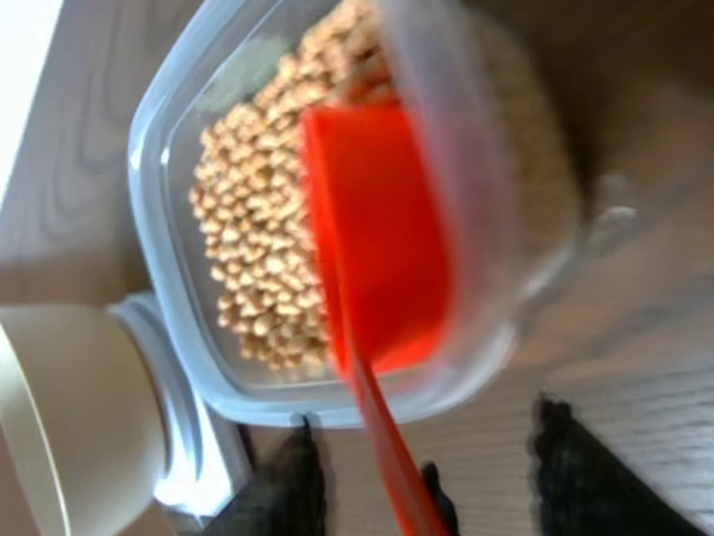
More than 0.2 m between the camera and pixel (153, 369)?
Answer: yes
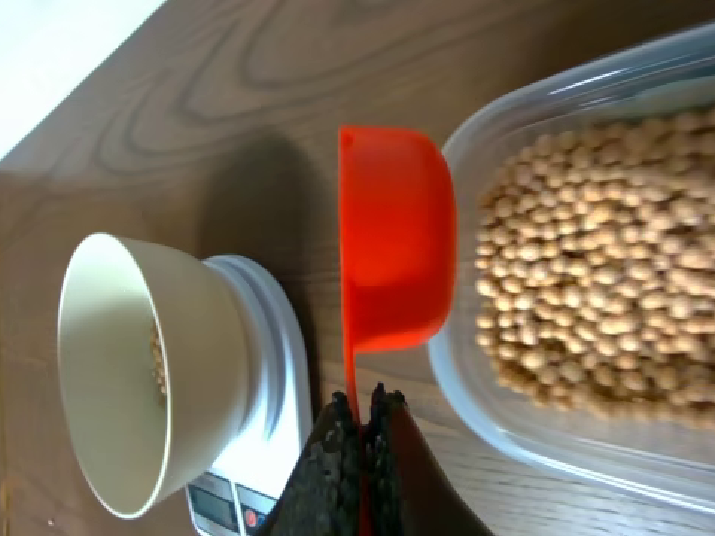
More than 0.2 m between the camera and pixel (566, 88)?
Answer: no
